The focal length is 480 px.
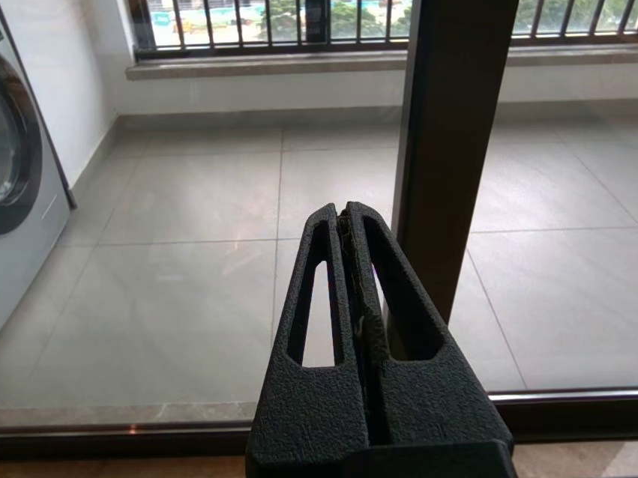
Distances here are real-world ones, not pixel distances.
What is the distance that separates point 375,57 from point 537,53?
27.67 inches

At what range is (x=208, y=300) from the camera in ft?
4.494

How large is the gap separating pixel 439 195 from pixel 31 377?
3.642ft

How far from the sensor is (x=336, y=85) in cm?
206.4

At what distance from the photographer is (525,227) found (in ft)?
5.271

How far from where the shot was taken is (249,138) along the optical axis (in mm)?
2026

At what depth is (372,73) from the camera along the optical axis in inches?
80.24

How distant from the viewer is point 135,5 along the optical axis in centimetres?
193.1

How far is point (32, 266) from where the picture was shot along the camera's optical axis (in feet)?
4.507

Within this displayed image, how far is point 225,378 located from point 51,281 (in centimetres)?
66.6

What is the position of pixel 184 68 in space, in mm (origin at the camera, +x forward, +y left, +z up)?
(1982, 564, 710)

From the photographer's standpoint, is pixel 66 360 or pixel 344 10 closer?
pixel 66 360

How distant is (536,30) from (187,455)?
6.948 feet

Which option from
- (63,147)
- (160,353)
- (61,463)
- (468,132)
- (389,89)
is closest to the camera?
(468,132)

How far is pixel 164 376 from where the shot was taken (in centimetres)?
118.1

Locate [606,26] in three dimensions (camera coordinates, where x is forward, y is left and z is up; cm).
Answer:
(213.1, -126.8, 93.7)

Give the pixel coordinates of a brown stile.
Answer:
[460,113]

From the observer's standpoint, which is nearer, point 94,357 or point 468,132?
point 468,132
